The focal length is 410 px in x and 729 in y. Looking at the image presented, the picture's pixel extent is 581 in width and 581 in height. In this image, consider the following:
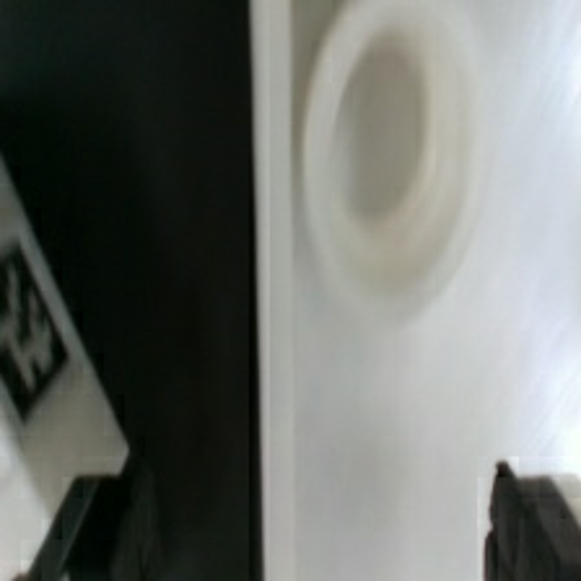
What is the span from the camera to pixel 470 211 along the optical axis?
0.107 metres

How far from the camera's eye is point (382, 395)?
116mm

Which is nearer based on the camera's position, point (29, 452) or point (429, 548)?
point (29, 452)

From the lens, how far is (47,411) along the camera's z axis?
9.5 centimetres

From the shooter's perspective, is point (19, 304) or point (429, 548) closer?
point (19, 304)

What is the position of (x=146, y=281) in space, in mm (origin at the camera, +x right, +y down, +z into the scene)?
(-40, -1, 112)

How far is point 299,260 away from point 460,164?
1.71 inches

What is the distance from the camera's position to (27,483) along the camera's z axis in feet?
0.277

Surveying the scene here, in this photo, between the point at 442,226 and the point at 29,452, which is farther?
the point at 442,226

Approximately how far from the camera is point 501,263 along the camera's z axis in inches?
4.29

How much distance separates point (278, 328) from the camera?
4.46 inches

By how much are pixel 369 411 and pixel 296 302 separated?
28 millimetres

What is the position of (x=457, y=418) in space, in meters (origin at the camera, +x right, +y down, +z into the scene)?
(0.047, 0.021, 0.117)

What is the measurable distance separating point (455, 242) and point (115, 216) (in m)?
0.090

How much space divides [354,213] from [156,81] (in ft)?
0.176

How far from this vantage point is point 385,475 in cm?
12.1

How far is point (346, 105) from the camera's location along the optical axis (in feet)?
0.337

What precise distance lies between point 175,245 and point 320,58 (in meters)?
0.047

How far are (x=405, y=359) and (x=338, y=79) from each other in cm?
4.7

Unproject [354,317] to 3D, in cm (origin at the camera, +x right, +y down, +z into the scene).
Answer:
(1.6, 0.5, 11.2)

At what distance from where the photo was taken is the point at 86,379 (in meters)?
0.110
